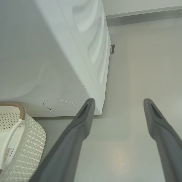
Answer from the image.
Operator: What depth would a depth sensor at the camera report for the washing machine at (36, 63), in cm? A rough figure will do.
Robot: Approximately 27 centimeters.
Operator: In the actual world, the washing machine at (36, 63) is how far from the surface at (16, 100), in cm? A rough figure will do.
Robot: Straight line: 19 centimeters.
Operator: Depth of the surface at (23, 14) from the viewer, in cm? A rough figure will do.
Robot: Its depth is about 20 centimeters.
Operator: camera-to-surface at (144, 51) minus camera-to-surface at (16, 100), in cm? A rough figure will do.
Robot: by 23 centimeters
Operator: Which has the lower depth value, the surface at (133, 31) or the surface at (18, 174)?
Robot: Closer: the surface at (18, 174)
Operator: How far is the surface at (133, 156) from where the picture was taken, in cm? A rough figure will do.
Robot: I'd estimate 33 centimeters.
